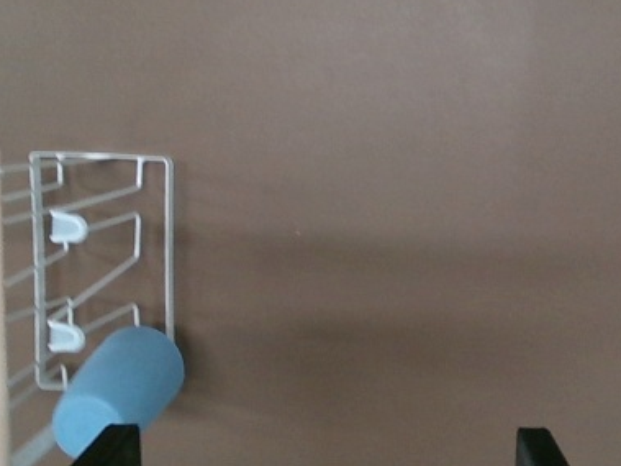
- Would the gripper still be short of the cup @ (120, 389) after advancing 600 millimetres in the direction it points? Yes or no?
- No
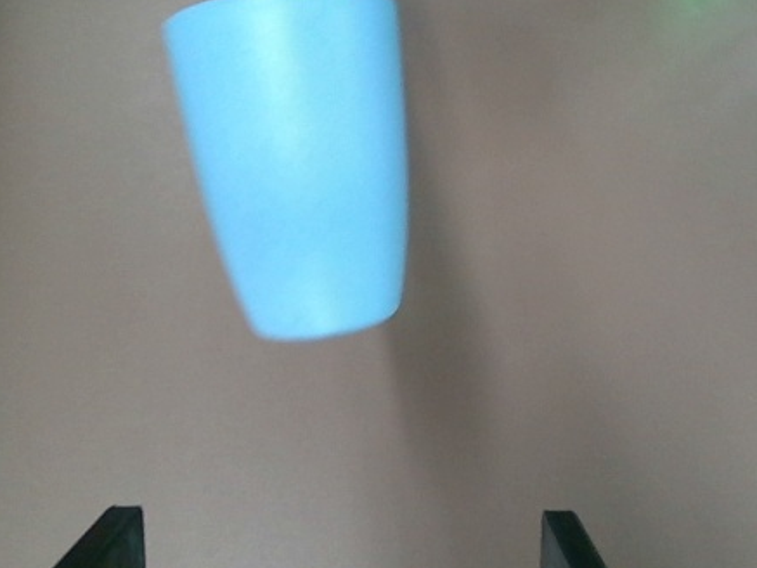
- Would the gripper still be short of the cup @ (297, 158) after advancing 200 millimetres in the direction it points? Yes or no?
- No
